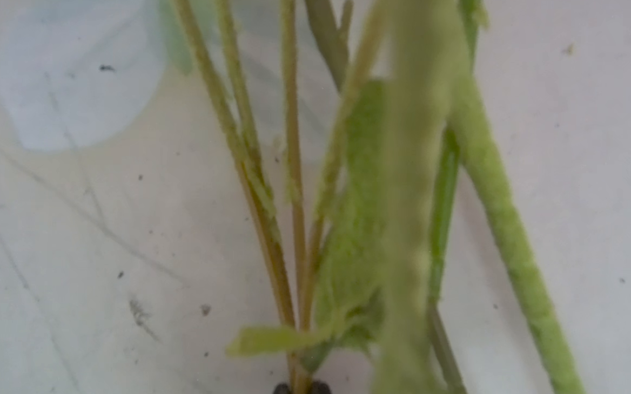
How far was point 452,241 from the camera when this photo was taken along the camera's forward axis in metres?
0.10

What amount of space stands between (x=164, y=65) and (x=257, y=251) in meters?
0.05

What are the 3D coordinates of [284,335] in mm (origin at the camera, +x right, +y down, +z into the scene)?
(-8, 35, 97)

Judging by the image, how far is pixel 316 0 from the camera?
0.09 metres

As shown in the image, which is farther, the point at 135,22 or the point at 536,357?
the point at 536,357

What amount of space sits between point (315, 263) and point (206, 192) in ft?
0.11

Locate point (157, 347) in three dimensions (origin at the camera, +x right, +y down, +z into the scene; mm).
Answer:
(-42, 37, 95)

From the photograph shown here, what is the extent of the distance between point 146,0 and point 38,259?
66 millimetres

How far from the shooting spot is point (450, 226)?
0.10m

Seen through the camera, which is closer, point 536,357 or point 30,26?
point 30,26

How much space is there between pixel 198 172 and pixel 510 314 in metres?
0.09

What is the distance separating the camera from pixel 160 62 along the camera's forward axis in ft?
0.28

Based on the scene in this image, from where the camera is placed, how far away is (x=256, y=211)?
0.09 m

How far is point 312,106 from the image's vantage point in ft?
0.29

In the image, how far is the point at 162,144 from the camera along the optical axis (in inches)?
3.48

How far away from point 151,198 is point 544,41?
0.346 ft

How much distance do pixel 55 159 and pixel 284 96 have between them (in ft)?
0.19

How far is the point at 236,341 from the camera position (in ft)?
0.32

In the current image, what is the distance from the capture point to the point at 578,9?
0.306 feet

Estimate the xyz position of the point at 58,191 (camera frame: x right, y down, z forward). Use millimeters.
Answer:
(-64, -1, 88)
